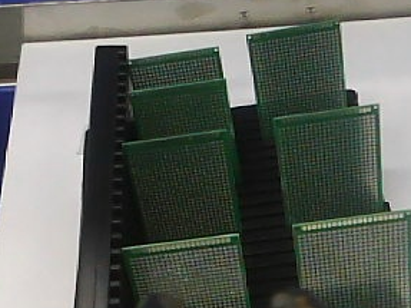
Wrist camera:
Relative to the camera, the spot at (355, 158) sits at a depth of 0.406 meters.
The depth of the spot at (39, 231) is 0.466 meters.
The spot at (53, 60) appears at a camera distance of 0.574 meters.
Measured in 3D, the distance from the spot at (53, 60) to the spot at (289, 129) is 0.255 meters.
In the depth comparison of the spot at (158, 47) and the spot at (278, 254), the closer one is the spot at (278, 254).
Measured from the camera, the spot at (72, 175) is 0.496 meters away.
